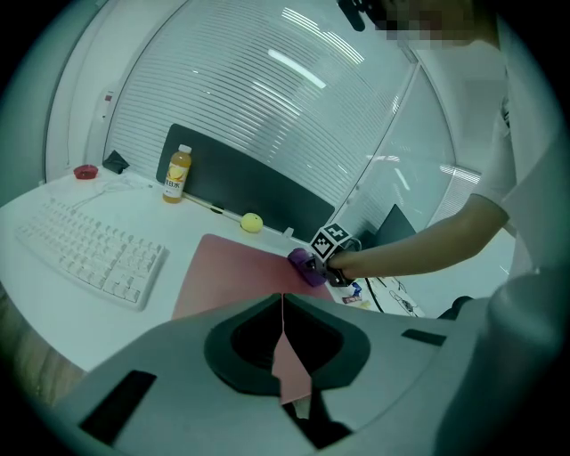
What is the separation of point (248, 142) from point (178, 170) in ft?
0.892

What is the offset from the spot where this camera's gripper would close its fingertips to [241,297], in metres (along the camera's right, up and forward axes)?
(-0.095, -0.091, 0.152)

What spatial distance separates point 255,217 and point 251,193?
0.355 ft

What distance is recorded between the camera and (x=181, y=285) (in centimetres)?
20.6

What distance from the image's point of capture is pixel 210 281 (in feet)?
0.825

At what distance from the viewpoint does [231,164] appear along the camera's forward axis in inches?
17.97

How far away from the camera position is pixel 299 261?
46.0 cm

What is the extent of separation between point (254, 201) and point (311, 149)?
33.5 cm

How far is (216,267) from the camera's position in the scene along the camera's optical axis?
29.2cm

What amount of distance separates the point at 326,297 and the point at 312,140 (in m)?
0.616

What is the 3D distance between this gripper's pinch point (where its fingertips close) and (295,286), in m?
0.299

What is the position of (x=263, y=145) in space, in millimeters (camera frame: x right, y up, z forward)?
(-77, 331, 476)

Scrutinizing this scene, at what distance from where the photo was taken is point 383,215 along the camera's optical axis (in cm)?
80.0

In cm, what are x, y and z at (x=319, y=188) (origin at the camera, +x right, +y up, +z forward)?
(17.5, 19.7, 61.5)

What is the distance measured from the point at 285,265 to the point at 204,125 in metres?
0.603

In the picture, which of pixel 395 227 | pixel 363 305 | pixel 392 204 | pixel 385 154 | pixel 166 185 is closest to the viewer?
pixel 166 185

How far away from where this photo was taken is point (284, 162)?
526mm

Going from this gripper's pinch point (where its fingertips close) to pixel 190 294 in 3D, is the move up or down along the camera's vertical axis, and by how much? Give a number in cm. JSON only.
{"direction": "down", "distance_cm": 6.5}

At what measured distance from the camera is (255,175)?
497mm

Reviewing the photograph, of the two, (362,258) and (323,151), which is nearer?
(362,258)

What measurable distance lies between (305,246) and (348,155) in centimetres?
51.2

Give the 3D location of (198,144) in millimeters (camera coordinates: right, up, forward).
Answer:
(-306, 308, 392)

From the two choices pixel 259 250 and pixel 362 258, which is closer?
pixel 362 258

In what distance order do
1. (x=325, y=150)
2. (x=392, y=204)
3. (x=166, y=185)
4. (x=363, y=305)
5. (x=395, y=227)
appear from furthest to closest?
(x=392, y=204)
(x=395, y=227)
(x=325, y=150)
(x=363, y=305)
(x=166, y=185)

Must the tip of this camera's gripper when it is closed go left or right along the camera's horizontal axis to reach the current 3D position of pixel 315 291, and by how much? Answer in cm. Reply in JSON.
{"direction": "right", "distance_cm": 10.0}

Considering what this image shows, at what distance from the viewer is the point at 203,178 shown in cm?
45.8

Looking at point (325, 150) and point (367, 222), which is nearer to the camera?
point (325, 150)
